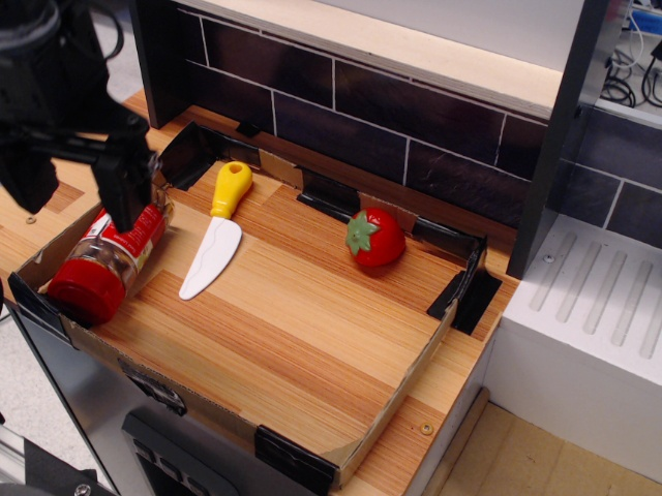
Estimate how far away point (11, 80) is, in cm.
27.0
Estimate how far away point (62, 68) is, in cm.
27.7
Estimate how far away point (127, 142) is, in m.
0.294
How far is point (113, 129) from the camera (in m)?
0.283
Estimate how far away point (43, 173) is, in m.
0.341
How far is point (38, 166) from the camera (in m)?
0.336
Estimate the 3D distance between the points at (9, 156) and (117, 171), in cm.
6.5
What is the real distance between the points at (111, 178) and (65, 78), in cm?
4.8
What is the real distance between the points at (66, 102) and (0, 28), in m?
0.042
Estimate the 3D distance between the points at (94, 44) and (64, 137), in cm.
4.7
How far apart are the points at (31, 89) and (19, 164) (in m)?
0.064
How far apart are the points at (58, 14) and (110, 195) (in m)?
0.084
